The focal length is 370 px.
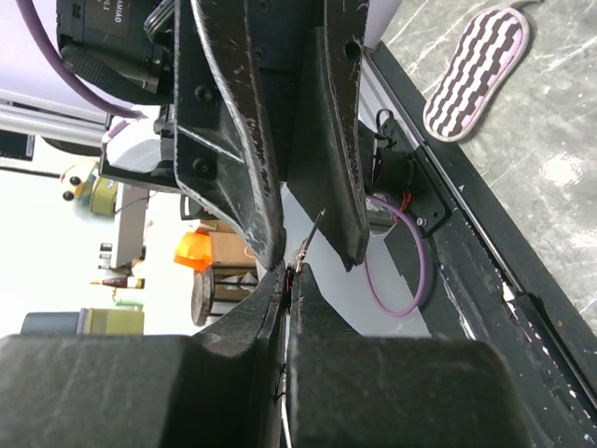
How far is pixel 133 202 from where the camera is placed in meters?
0.83

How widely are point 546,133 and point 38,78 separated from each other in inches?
29.84

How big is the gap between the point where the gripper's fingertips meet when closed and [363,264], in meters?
0.45

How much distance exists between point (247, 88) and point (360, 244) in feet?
0.21

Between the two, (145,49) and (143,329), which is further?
(143,329)

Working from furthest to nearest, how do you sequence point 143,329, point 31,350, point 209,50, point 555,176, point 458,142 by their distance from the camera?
1. point 143,329
2. point 458,142
3. point 555,176
4. point 209,50
5. point 31,350

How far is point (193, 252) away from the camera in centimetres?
235.6

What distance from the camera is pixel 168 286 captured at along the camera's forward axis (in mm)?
2437

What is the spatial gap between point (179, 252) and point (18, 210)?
4.181ft

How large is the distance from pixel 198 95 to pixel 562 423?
388mm

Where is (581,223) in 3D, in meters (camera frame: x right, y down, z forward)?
(0.245, 0.001, 0.322)

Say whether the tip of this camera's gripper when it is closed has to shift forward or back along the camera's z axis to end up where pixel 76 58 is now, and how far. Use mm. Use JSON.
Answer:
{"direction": "forward", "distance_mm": 42}

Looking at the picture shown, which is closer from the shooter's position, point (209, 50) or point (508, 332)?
point (209, 50)

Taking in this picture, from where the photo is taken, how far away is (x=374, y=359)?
1.27 inches

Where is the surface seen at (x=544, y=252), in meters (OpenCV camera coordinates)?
(0.228, 0.029, 0.347)

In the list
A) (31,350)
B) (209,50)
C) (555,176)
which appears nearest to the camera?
(31,350)

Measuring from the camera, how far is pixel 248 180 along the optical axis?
0.11m

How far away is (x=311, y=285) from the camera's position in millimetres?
114

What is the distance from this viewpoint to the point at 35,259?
2.39 m

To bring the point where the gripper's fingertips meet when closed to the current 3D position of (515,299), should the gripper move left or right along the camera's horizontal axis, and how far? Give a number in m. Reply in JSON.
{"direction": "right", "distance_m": 0.216}

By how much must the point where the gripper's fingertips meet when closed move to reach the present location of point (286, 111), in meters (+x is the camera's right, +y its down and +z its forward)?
(-0.003, -0.069, 0.018)

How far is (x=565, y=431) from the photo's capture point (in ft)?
1.02

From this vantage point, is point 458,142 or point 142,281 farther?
point 142,281

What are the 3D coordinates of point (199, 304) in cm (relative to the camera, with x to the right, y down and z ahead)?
(-62.8, 48.8, 216.2)

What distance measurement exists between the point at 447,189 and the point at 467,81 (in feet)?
0.42

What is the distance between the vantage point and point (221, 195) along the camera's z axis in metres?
0.14
